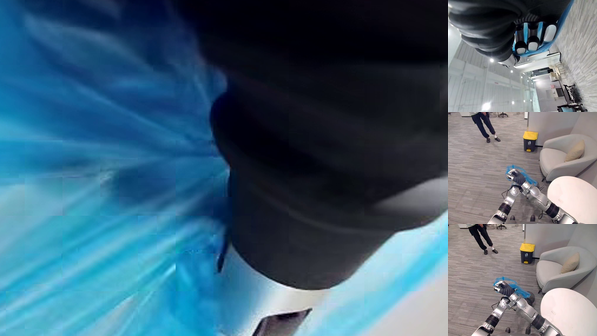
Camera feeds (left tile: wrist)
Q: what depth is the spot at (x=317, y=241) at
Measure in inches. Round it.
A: 4 inches
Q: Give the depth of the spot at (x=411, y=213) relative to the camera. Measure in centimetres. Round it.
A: 7 centimetres
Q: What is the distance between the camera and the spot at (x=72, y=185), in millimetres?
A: 123 millimetres
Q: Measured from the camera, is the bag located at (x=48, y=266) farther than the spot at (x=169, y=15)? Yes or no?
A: yes
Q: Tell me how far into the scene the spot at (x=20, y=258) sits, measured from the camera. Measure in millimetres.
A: 118 millimetres
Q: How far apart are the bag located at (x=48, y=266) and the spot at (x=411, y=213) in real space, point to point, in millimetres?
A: 113 millimetres
